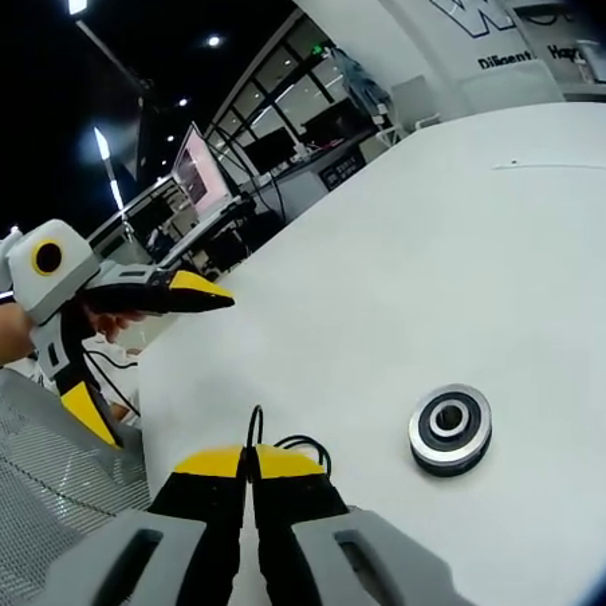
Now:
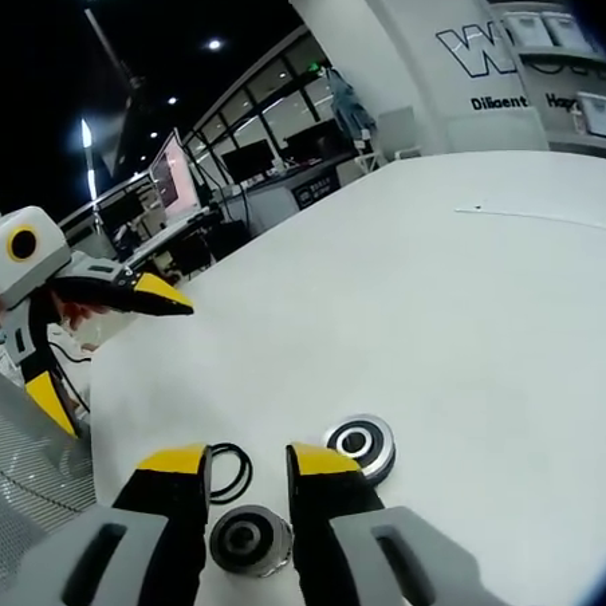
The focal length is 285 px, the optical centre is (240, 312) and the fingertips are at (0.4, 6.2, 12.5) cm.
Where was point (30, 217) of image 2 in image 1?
[52, 231]
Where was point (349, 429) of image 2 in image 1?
[442, 403]
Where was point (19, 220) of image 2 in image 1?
[41, 234]
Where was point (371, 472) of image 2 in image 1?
[468, 452]
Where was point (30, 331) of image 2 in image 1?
[63, 344]
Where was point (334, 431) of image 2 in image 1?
[425, 405]
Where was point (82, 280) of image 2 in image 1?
[114, 287]
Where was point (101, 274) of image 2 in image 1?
[133, 278]
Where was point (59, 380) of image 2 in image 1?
[97, 389]
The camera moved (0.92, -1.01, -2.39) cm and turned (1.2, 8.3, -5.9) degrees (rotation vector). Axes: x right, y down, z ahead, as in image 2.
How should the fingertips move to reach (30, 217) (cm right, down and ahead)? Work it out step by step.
In image 1: (52, 231)
Lens distortion: too large to triangulate
Depth by eye ≈ 17.0 cm
Right of the camera ≈ -16.6 cm
Down from the camera ≈ -7.4 cm
Offset = (right, down, depth) - fingertips = (-16.6, -7.4, 17.0) - (0.4, 6.2, 12.5) = (-17.0, -13.6, 4.5) cm
Between the fingers? no
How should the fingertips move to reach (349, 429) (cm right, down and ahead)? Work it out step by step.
In image 1: (442, 403)
Lens distortion: too large to triangulate
Depth by eye ≈ 14.0 cm
Right of the camera ≈ 6.0 cm
Down from the camera ≈ 6.5 cm
Offset = (right, down, depth) - fingertips = (6.0, 6.5, 14.0) - (0.4, 6.2, 12.5) = (5.6, 0.3, 1.5) cm
Between the fingers? no
